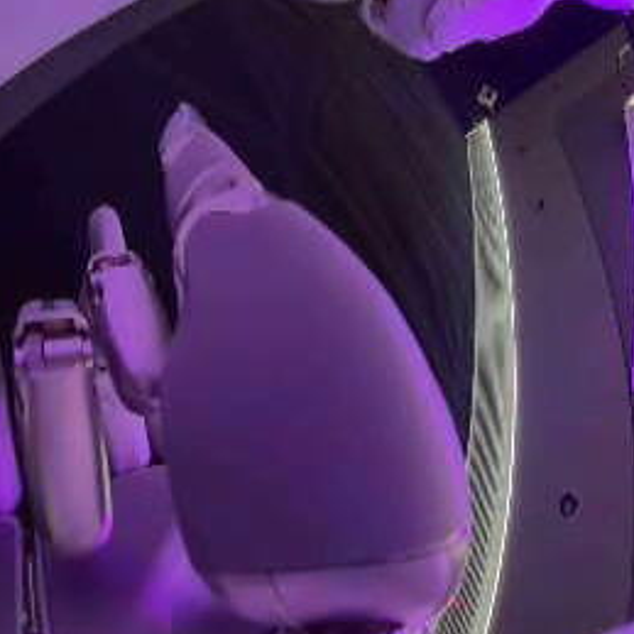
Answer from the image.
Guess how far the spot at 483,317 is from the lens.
190.6 centimetres.
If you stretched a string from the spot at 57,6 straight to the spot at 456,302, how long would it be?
179.1 centimetres.
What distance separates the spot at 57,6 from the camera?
13.9 centimetres.
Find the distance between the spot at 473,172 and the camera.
240.9 centimetres.
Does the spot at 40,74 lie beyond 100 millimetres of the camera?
Yes.
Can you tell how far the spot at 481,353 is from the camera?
182.1 centimetres.
